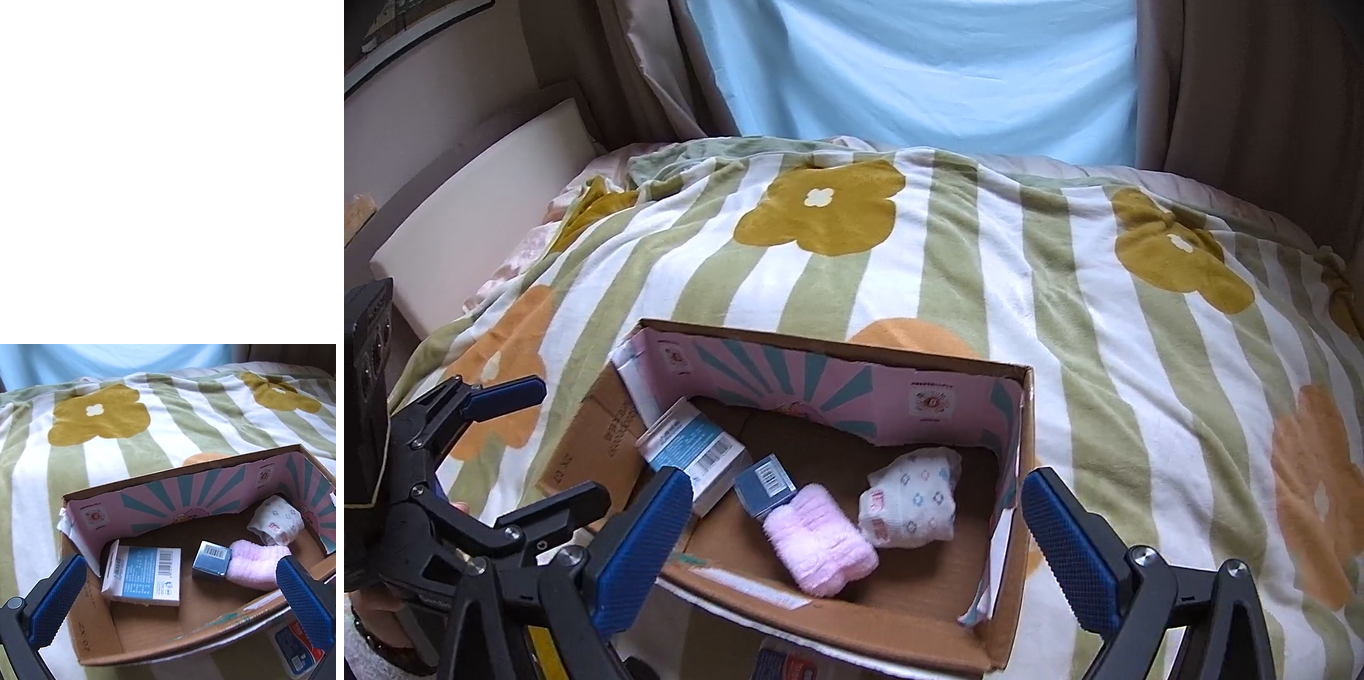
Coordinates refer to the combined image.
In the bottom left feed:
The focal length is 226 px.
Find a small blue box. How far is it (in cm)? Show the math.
Position in the image: (211, 559)
Edges: (195, 557), (228, 567)
Size in the image = sqrt((228 - 195)**2 + (567 - 557)**2) = 34 px
True size ~ 3.9 cm
Distance from the camera = focal length * true size / size in the image = 226 * 3.9 / 34 = 25.9 cm
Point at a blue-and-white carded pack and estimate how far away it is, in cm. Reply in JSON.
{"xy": [145, 575], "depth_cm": 23.4}
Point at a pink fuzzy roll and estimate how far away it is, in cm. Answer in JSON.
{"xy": [255, 566], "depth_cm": 23.5}
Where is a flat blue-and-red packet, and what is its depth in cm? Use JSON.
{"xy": [297, 649], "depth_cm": 18.6}
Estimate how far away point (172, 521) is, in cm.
29.7
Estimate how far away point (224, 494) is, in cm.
28.9
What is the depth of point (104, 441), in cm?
42.2
